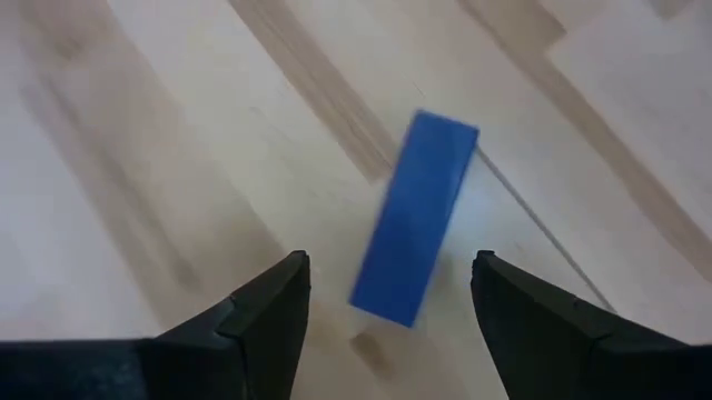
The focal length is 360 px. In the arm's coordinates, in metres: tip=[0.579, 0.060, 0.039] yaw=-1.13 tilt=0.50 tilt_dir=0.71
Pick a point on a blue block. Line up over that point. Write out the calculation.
Blue block: pixel (414, 217)
Where the gripper would land: (397, 263)
Gap right in the picture ≈ 0.006 m
Gap up in the picture ≈ 0.018 m
Picture right, in the arm's axes = (cos(yaw), sin(yaw)) = (cos(-1.13), sin(-1.13)) = (0.427, -0.904)
Picture up, in the arm's axes = (-sin(yaw), cos(yaw)) = (0.904, 0.427)
Move = gap right × picture right + gap up × picture up = 0.006 × (0.427, -0.904) + 0.018 × (0.904, 0.427) = (0.019, 0.002) m
Goal = tip + move = (0.579, 0.060) + (0.019, 0.002) = (0.598, 0.062) m
Length of the move = √(0.019² + 0.002²) = 0.019 m
Lined up to begin with (within 0.02 m)? 0.019 < 0.02, so yes
